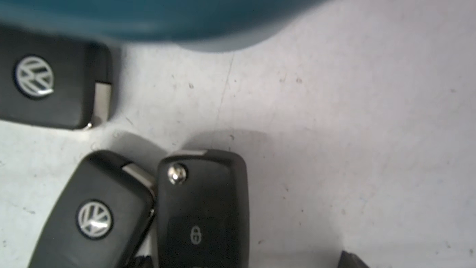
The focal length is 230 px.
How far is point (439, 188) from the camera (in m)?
0.09
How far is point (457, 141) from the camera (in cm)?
9.2
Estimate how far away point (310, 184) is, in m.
0.10
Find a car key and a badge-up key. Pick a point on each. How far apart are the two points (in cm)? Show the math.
Car key: pixel (203, 237), depth ≈ 7.9 cm
Badge-up key: pixel (88, 235), depth ≈ 8.3 cm
Offset in the image plane ≈ 4.2 cm
Depth offset = 8.3 - 7.9 = 0.4 cm
Straight-line distance = sqrt(offset in the image plane^2 + depth offset^2) = sqrt(4.2^2 + 0.4^2) = 4.2 cm
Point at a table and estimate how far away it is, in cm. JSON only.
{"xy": [420, 146], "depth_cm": 9.3}
